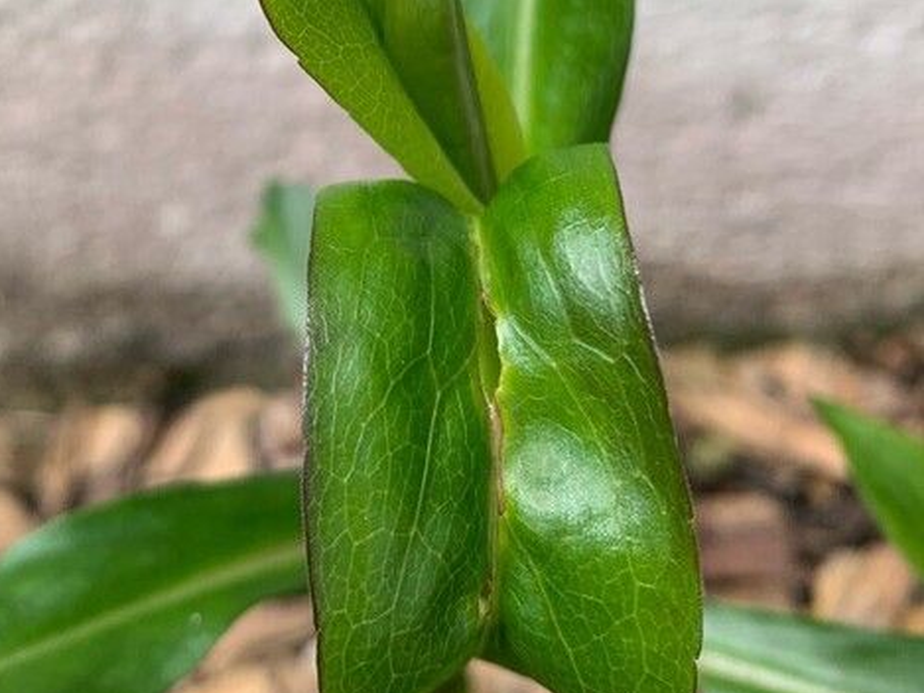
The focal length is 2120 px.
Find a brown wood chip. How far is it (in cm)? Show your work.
Position in the image: (749, 414)
Endpoints: (666, 369), (844, 467)
Size in the image = sqrt((844 - 666)^2 + (467 - 369)^2) = 203 px
Real size ≈ 5.5 cm
Depth = focal length * real size / size in the image = 2120 * 5.5 / 203 = 57.4 cm
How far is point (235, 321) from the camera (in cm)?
58.9
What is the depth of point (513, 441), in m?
0.290
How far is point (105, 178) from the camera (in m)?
0.535
